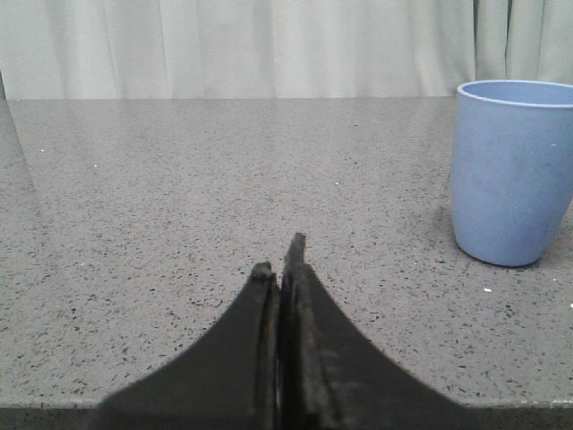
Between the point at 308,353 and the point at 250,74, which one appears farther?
the point at 250,74

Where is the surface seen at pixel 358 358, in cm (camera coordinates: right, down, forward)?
(1.2, 2.7, 7.3)

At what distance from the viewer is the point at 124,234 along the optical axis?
0.327 metres

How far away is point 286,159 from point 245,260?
20.6cm

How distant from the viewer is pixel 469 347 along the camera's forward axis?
8.52 inches

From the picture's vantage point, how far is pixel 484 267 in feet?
0.923

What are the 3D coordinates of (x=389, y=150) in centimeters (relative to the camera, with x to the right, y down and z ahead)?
(11.5, -5.0, 49.8)

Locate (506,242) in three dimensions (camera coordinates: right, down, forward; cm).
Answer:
(13.4, 2.9, 27.1)

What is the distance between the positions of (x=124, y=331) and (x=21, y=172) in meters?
0.306

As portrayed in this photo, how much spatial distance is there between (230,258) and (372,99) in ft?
1.738

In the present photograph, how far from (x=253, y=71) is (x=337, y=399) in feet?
2.408

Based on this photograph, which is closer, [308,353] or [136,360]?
[308,353]

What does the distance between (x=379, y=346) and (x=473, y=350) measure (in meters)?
0.045

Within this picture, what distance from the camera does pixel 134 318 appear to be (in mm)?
240

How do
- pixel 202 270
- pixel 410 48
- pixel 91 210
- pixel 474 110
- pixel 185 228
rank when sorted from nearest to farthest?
pixel 474 110
pixel 202 270
pixel 185 228
pixel 91 210
pixel 410 48

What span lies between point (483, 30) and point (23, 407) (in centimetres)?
76.9

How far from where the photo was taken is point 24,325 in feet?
0.774

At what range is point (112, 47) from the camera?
2.407ft

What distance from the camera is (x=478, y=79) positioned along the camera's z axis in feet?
2.494

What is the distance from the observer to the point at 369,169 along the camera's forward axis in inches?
17.42

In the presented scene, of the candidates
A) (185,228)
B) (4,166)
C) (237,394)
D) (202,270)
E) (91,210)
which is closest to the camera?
(237,394)

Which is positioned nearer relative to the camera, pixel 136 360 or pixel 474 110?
pixel 136 360

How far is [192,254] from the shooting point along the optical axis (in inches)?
11.78
